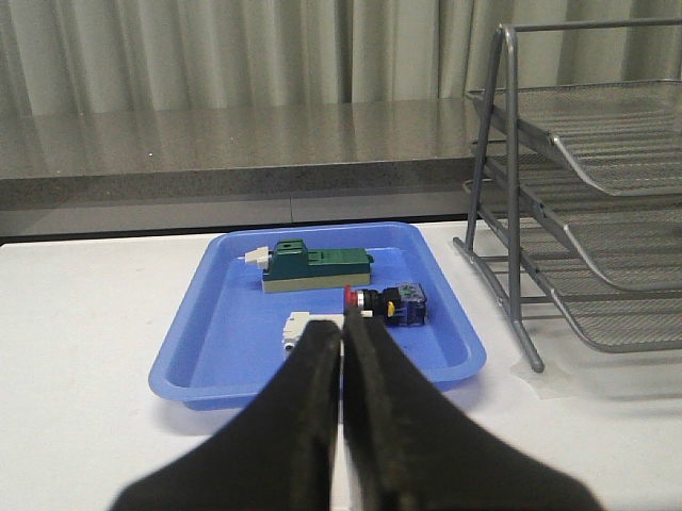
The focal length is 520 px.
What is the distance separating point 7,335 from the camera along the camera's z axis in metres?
0.525

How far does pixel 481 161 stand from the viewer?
565 mm

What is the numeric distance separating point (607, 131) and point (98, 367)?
54.4cm

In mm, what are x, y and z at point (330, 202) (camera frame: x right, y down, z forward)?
(-16, -42, 754)

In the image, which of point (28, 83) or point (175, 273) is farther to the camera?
point (28, 83)

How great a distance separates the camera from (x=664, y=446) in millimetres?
354

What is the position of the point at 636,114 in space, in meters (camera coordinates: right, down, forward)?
(0.346, -0.138, 0.618)

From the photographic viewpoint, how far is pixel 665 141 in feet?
1.594

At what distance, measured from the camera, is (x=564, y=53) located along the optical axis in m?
1.290

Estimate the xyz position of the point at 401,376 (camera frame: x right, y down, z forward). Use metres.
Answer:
(0.010, 0.025, 0.090)

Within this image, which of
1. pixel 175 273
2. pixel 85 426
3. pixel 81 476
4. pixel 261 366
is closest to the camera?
pixel 81 476

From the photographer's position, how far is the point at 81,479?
352mm

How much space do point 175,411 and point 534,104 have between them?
53.0cm

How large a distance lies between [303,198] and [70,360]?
369 millimetres

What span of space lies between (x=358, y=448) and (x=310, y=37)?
1278mm

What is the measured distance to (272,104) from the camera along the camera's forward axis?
1.301 meters

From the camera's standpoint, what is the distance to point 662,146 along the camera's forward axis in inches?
18.66

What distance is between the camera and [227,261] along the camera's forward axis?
2.104ft

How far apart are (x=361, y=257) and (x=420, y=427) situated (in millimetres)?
514

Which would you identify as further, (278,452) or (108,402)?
(108,402)

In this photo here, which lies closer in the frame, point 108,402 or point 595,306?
point 108,402

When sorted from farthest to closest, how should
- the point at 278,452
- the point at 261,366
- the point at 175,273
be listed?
the point at 175,273, the point at 261,366, the point at 278,452

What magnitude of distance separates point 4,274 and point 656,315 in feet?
2.395
